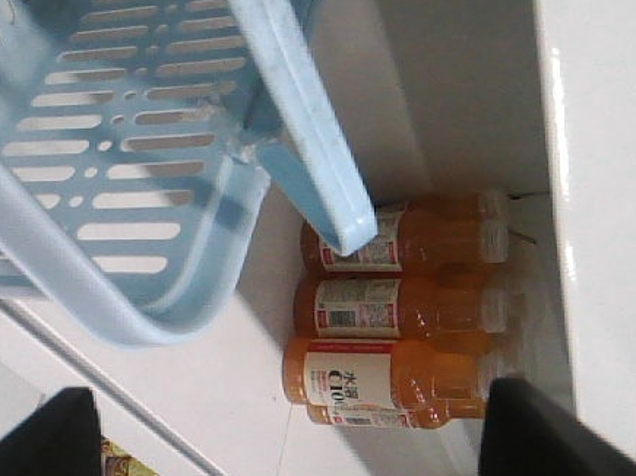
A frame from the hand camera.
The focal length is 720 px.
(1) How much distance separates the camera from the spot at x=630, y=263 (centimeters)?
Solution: about 22.9 cm
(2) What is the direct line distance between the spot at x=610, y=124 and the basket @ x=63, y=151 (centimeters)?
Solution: about 23.8 cm
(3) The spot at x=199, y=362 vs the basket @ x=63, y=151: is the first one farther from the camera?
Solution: yes
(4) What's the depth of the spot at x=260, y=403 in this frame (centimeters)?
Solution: about 64.7 cm
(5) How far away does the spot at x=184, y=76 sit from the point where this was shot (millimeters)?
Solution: about 338 mm
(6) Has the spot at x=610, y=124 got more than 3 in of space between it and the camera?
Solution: yes
